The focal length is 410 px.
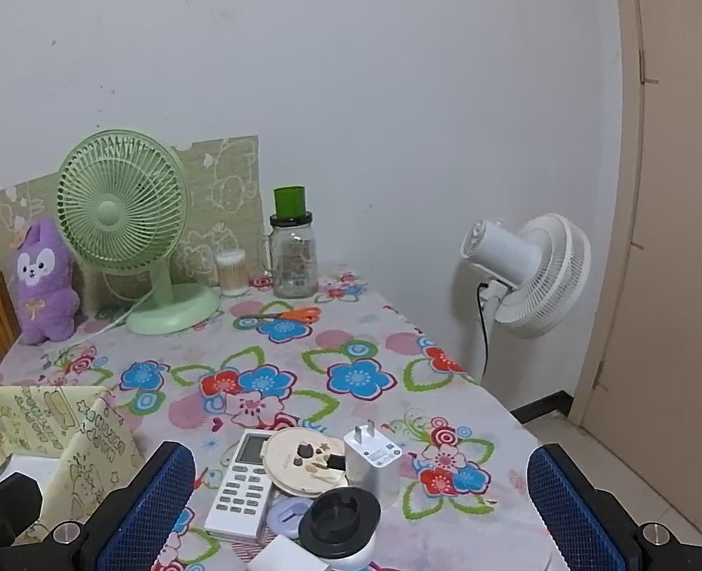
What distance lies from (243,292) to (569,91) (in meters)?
0.979

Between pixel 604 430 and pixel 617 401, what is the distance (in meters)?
0.142

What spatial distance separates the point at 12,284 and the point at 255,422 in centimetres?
63.7

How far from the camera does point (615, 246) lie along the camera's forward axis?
3.526 ft

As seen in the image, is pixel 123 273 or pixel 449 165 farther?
pixel 449 165

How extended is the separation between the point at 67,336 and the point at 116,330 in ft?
0.341

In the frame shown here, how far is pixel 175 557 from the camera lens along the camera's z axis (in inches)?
9.47

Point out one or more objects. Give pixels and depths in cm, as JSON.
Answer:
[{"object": "tabletop", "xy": [429, 380], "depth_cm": 46.0}]

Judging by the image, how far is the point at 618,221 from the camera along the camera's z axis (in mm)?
1054

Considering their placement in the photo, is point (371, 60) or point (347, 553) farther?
point (371, 60)

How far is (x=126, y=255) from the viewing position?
50.8cm

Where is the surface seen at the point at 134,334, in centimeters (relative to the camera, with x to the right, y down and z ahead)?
(-35.5, 7.1, 59.1)

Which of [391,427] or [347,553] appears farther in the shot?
[391,427]

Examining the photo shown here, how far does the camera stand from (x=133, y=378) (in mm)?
478

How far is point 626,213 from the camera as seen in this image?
3.342 feet

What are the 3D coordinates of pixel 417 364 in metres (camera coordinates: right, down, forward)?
(0.083, 0.097, 0.491)

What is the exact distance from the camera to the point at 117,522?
0.213 ft

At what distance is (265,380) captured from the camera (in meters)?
0.468
